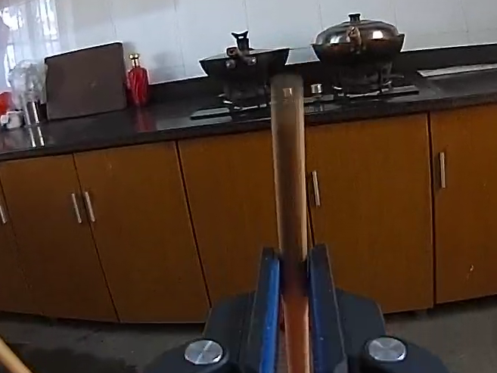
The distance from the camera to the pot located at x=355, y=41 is 1.48m.
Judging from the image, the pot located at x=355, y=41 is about 0.31m long.
